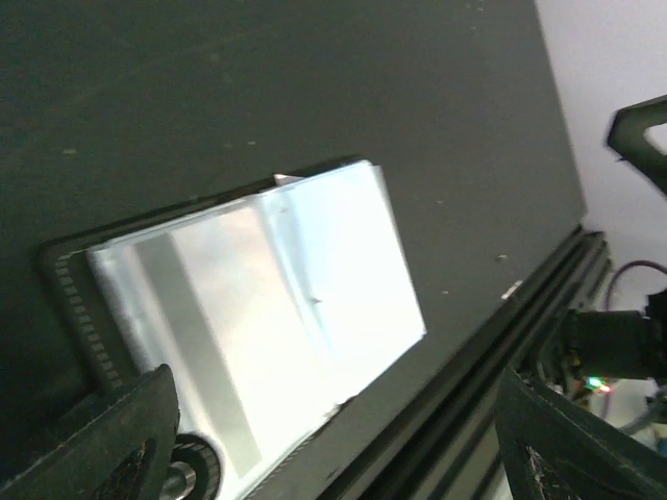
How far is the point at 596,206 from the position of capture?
62.3 cm

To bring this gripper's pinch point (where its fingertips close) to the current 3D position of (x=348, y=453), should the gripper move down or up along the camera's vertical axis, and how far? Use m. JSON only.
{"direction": "down", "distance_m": 0.056}

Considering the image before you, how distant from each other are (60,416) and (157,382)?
0.046 meters

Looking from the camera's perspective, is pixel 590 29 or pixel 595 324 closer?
pixel 595 324

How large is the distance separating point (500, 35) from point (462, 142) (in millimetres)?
192

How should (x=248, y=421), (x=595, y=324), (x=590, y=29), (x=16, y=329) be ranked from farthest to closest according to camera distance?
(x=590, y=29) > (x=595, y=324) > (x=248, y=421) > (x=16, y=329)

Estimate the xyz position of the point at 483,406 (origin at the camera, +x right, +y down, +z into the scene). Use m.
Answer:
(0.099, 0.103, 0.272)

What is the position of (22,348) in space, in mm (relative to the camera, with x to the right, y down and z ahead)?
(-81, 25, 106)

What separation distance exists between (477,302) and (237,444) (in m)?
0.208

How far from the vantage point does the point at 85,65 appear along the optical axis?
128mm

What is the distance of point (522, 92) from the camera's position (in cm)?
44.7

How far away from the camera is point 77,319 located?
0.114 meters

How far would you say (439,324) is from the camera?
0.251 metres

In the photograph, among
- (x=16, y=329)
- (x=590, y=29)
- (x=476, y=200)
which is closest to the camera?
(x=16, y=329)

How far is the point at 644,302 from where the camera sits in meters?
0.619

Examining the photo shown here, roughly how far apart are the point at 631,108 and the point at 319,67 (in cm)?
13.9

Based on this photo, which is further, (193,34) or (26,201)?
(193,34)

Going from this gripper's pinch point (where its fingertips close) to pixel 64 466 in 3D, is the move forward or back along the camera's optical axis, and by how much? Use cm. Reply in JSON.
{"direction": "back", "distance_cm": 3.8}

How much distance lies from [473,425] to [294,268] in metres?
0.176

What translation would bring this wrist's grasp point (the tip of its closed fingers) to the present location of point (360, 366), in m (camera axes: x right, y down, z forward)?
(0.011, 0.017, 0.087)

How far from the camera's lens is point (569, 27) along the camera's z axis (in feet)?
1.906

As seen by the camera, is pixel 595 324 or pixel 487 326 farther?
pixel 595 324

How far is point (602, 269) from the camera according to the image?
1.893 feet

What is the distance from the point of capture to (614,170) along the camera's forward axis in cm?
59.6

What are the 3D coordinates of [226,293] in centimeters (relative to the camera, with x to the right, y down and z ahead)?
(-3.7, 1.4, 14.3)

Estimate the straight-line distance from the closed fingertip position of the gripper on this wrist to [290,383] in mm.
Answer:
65

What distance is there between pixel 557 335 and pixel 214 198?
0.343 metres
